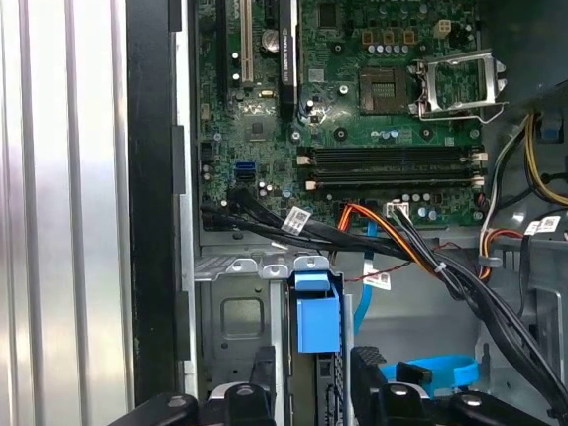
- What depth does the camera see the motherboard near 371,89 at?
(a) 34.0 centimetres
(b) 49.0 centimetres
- a
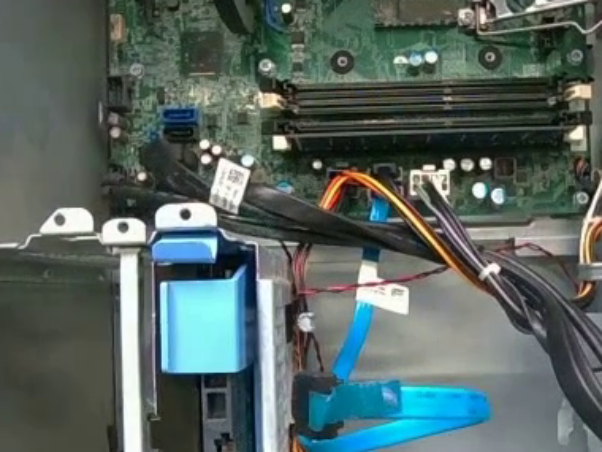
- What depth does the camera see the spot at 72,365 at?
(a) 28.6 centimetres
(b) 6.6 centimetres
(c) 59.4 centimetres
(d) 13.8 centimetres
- a
